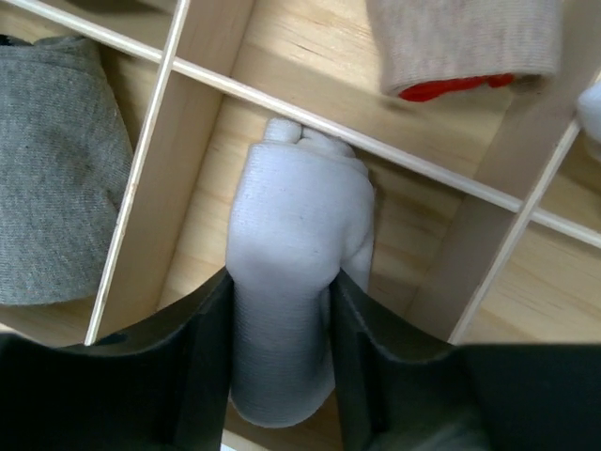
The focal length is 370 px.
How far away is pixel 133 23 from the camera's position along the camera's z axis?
149mm

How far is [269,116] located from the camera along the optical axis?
0.488 feet

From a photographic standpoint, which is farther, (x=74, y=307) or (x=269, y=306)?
(x=74, y=307)

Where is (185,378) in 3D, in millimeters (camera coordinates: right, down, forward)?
(-23, 30, 74)

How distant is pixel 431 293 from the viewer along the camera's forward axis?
142mm

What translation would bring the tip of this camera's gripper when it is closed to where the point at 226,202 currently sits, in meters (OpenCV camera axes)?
(-0.025, -0.029, 0.008)

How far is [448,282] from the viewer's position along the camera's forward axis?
13.1 centimetres

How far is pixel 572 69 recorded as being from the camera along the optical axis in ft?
0.343

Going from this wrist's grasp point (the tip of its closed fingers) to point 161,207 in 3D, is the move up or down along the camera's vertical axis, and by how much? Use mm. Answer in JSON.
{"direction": "up", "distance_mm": 26}

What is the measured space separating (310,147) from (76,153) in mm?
88

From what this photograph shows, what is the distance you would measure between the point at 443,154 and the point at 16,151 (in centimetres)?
15.5

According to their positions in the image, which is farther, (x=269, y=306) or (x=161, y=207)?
(x=161, y=207)

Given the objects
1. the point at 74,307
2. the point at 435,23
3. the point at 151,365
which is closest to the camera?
the point at 151,365

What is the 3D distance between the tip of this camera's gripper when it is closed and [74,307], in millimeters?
96

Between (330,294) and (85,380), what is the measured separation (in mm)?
83

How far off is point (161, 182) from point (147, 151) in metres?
0.017

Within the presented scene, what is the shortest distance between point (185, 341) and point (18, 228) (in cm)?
9.6

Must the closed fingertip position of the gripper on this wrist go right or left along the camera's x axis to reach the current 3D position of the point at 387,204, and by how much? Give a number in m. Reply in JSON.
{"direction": "right", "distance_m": 0.042}

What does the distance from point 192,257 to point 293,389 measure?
75 mm

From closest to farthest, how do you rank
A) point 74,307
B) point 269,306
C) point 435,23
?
1. point 435,23
2. point 269,306
3. point 74,307

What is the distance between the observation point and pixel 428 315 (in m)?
0.137

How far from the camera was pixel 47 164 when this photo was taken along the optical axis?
0.432 ft

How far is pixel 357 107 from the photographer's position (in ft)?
0.467

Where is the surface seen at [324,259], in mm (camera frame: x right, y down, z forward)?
(8, 10, 115)

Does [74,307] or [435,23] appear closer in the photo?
[435,23]

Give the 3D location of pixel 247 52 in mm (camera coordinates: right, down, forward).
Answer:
(-20, -69, 144)

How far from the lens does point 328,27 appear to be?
0.138 m
